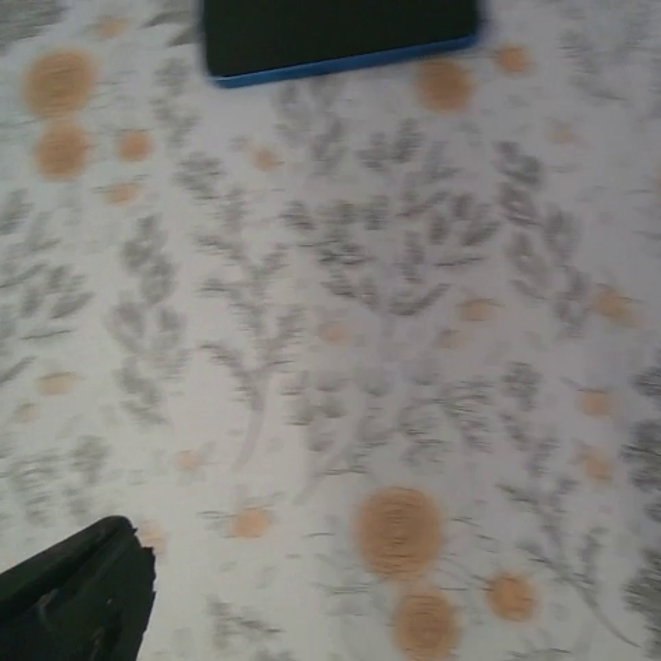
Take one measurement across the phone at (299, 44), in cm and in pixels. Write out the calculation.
Real span ~ 13.9 cm
Opposite edges: (204, 44), (471, 44)
Span in pixels = 471 - 204 = 267 px
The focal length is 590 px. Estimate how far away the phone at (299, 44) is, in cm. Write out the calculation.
Depth = focal length * real span / span in pixels = 590 * 13.9 / 267 = 30.7 cm
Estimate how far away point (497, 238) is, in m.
0.285
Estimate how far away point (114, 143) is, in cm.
30.4
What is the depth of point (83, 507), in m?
0.268
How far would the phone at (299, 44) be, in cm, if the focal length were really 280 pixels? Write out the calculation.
Depth = focal length * real span / span in pixels = 280 * 13.9 / 267 = 14.6 cm
